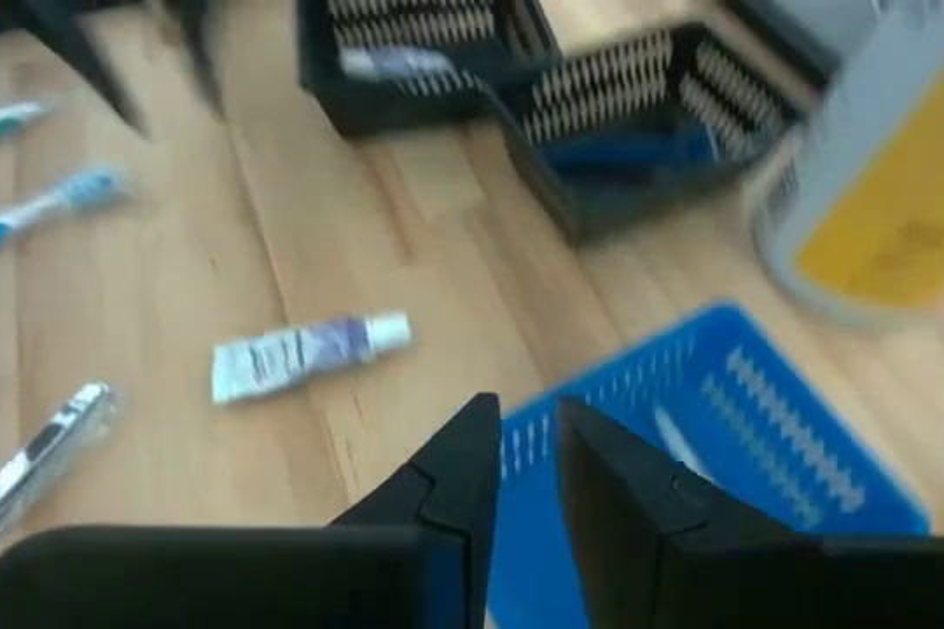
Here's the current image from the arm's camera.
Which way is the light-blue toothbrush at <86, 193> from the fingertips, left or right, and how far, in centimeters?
25.5 centimeters left

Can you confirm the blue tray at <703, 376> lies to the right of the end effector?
yes

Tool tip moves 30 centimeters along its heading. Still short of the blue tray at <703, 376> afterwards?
no

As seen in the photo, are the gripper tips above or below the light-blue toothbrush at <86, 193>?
below

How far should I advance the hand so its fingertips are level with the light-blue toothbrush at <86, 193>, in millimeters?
255 millimeters

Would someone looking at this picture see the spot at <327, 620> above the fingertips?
no

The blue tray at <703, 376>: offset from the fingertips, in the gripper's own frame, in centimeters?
9.4 centimeters right, 6.5 centimeters down and 14.7 centimeters forward

